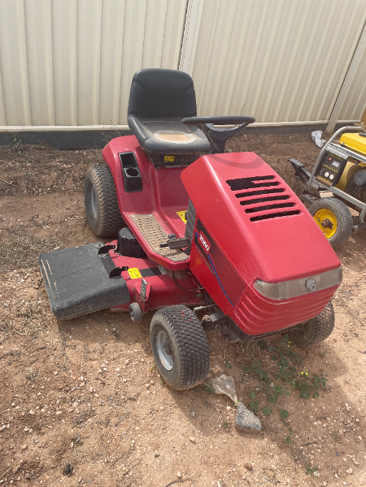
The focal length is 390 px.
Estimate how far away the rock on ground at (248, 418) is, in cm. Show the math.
Opposite edges: (236, 407), (261, 430)
True span ≈ 20.1 cm
Span in the image = √((261 − 236)² + (430 − 407)²) = 34 px
Distance = focal length × true span ÷ span in the image = 390 × 20.1 ÷ 34 = 230.6 cm
